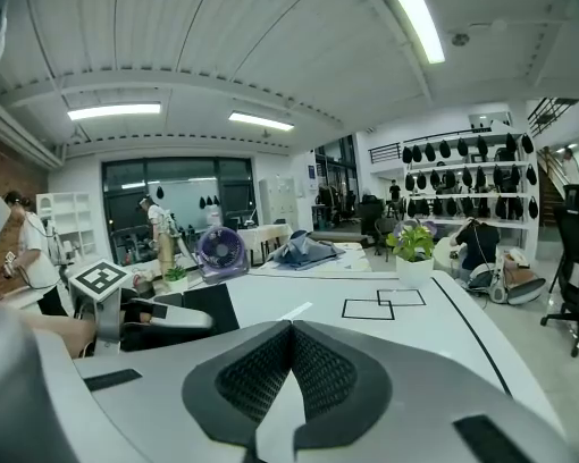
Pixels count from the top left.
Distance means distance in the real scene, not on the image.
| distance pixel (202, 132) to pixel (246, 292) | 403.1 centimeters. |
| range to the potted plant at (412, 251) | 33.5 centimeters. |
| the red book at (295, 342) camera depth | No red book visible. |
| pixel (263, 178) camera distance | 457.2 centimeters. |
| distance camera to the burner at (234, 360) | Not visible. |
